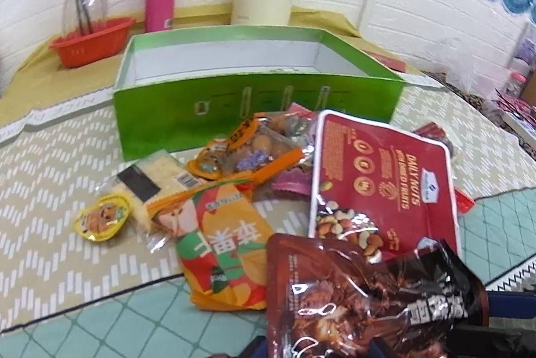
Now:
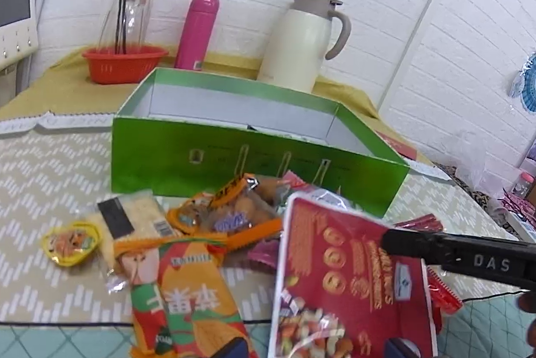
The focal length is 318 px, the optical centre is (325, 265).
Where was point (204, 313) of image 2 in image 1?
[248, 246]
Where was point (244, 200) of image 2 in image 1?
[261, 137]
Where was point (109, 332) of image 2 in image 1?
[163, 287]
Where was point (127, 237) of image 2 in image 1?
[156, 197]
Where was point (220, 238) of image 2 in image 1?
[246, 176]
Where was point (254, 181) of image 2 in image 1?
[265, 119]
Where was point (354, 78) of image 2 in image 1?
[328, 2]
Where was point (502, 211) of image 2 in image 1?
[498, 111]
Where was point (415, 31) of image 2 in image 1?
out of view
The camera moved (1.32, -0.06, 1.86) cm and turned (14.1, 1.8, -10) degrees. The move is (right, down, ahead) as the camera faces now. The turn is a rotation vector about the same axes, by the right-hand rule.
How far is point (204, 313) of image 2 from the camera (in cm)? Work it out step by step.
Same point in image 1: (248, 246)
Lens distortion: too large to triangulate
Depth by eye ≈ 16.3 cm
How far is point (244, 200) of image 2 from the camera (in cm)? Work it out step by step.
Same point in image 1: (261, 137)
Lens distortion: too large to triangulate
Depth by eye ≈ 20.0 cm
